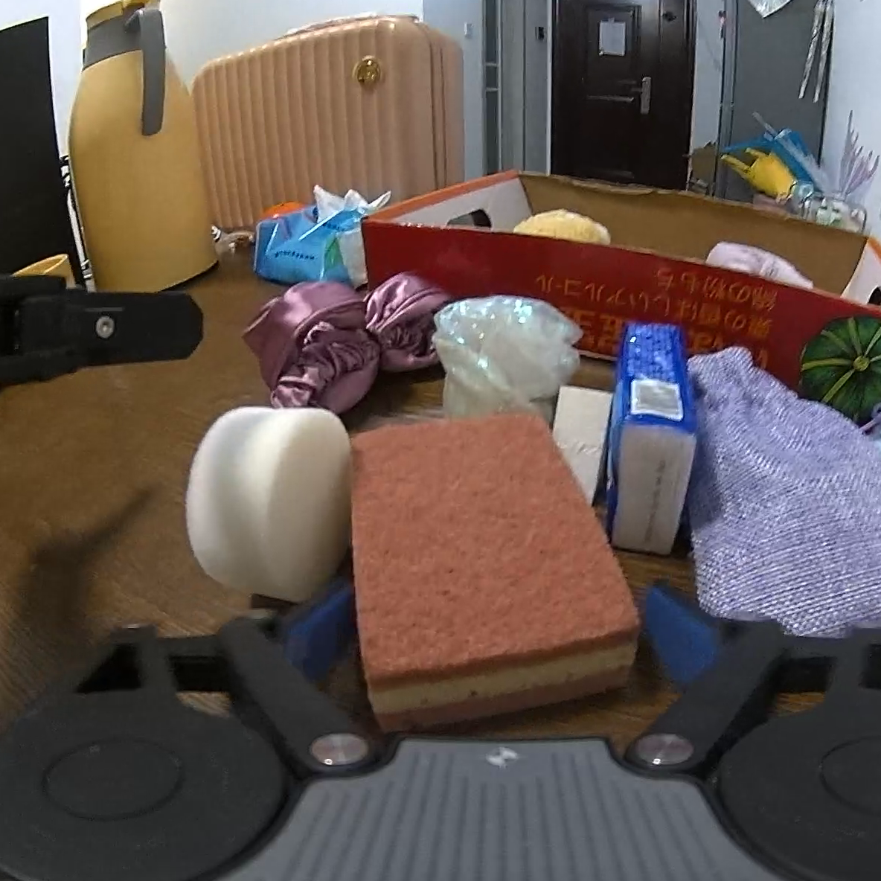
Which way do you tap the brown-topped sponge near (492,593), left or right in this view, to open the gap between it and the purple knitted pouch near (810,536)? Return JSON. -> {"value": "left"}
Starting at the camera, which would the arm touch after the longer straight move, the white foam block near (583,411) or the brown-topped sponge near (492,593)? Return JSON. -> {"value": "the white foam block"}
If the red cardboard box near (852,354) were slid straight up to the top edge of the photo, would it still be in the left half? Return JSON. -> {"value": "no"}
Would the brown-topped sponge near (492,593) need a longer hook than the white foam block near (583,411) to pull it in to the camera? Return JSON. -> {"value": "no"}
